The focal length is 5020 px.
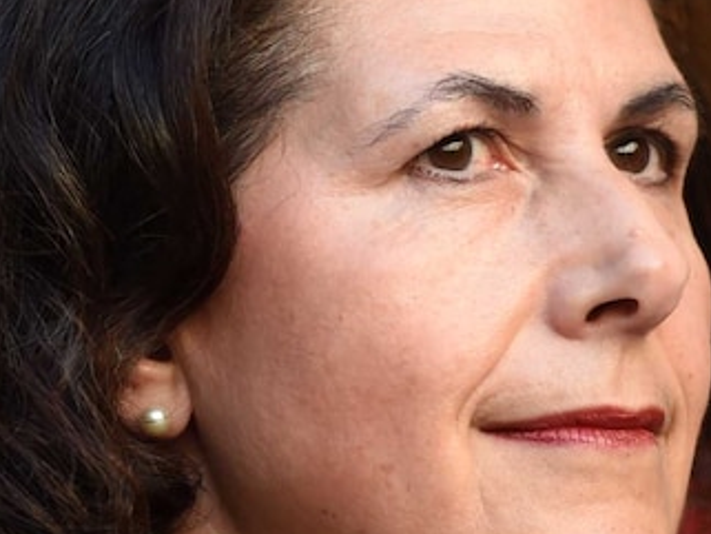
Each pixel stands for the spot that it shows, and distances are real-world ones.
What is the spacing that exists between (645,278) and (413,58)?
237mm

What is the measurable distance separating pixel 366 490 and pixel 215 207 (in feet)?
0.76

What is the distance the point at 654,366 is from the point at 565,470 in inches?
5.8

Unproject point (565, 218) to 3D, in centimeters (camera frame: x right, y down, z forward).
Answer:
(15, -3, 353)

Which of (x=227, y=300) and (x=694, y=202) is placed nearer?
(x=227, y=300)

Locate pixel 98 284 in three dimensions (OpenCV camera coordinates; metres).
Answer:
(-0.19, 0.01, 3.62)

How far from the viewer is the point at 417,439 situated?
3.44 m

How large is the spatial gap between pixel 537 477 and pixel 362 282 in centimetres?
18

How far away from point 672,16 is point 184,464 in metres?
0.91

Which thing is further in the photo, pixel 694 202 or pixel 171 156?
pixel 694 202

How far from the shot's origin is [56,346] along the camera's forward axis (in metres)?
3.60

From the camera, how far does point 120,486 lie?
3.57 metres

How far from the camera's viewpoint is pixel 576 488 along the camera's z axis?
347cm

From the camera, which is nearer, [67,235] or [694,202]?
[67,235]

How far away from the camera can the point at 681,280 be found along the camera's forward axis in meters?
3.51

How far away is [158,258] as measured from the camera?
360cm

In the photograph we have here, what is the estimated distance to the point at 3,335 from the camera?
3639 millimetres

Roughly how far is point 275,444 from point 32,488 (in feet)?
0.61

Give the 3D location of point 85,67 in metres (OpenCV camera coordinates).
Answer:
(-0.20, -0.14, 3.62)

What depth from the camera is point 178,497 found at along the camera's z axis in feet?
12.2

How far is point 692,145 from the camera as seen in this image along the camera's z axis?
153 inches
